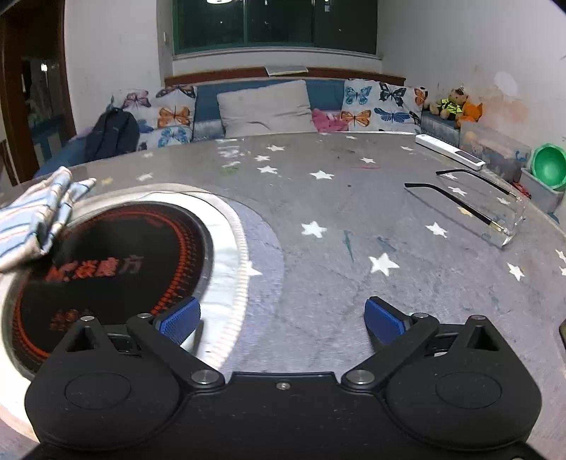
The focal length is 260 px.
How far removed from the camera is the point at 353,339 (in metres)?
0.143

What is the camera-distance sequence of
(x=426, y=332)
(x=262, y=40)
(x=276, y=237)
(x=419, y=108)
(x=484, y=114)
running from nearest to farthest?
(x=426, y=332)
(x=276, y=237)
(x=484, y=114)
(x=419, y=108)
(x=262, y=40)

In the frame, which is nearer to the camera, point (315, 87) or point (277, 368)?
point (277, 368)

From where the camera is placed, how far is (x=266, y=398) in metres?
0.050

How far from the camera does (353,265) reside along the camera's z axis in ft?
0.639

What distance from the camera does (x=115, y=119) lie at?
1174 millimetres

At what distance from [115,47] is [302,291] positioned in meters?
2.147

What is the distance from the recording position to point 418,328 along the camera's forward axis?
76 millimetres

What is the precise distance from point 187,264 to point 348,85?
1872 millimetres

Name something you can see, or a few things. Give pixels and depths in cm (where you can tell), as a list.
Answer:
- green bowl (550, 166)
- round hob (117, 269): 19.6 cm
- white power strip (449, 152): 41.8 cm

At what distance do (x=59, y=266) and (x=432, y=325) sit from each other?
300 millimetres

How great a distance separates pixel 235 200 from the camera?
0.908 feet

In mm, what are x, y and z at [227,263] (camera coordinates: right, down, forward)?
(-43, 21, 203)

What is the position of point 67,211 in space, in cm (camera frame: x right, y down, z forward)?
(-28.1, -3.2, 25.8)

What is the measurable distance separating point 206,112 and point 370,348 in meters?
1.766

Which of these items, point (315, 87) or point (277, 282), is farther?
point (315, 87)

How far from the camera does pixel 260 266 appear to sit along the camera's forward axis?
0.197 m

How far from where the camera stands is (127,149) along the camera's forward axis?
4.081 ft
